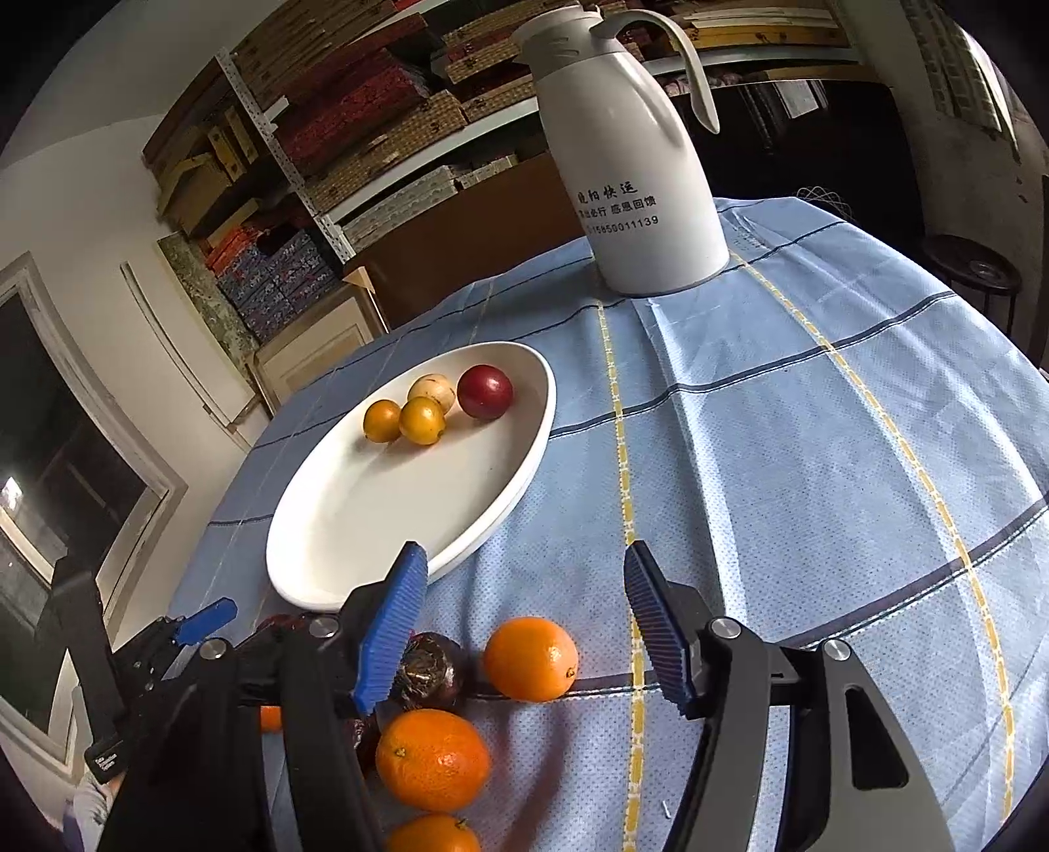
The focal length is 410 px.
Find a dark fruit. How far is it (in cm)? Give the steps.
Location: (486, 392)
Edge pixels: (465, 372), (504, 412)
Size in the image = √((504 − 465)² + (412 − 372)²) = 56 px
Real size ≈ 4.1 cm
Distance from the camera = focal length × real size / size in the image = 410 × 4.1 / 56 = 30.0 cm
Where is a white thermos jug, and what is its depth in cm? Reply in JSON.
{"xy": [621, 146], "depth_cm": 26.1}
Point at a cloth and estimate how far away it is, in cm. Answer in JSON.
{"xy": [836, 436], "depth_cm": 16.4}
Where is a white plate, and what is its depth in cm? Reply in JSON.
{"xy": [358, 498], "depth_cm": 30.9}
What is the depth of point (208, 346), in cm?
116.3
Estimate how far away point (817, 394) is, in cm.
18.8
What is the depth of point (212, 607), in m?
0.219
